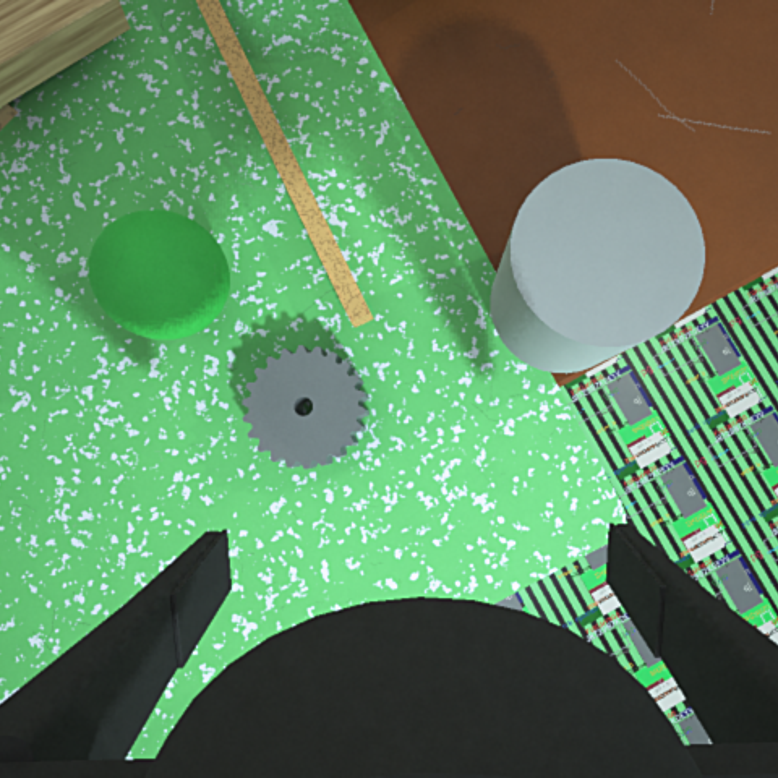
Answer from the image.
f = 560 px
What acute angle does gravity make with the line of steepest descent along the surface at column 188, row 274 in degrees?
41
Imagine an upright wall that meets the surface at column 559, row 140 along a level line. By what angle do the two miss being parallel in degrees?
90
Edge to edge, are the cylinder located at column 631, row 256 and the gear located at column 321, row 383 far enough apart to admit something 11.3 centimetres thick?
No.
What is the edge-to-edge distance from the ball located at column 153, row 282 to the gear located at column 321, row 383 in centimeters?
2.3
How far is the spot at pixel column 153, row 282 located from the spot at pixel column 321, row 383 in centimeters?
6.4
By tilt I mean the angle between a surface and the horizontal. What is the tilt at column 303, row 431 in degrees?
0
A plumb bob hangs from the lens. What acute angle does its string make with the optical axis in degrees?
7
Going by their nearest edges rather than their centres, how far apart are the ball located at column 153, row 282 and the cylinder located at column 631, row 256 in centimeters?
9.7
